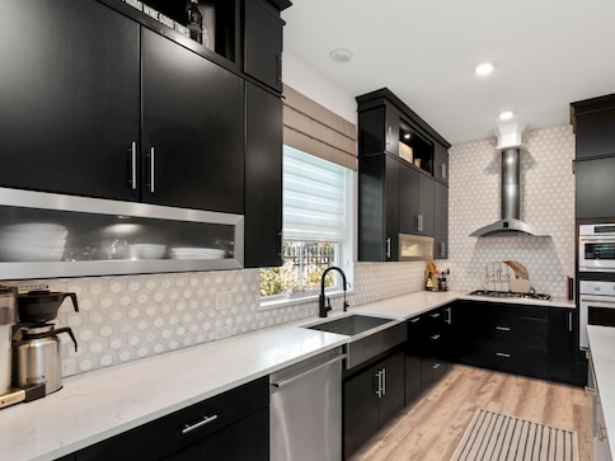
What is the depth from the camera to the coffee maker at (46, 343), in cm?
125.0
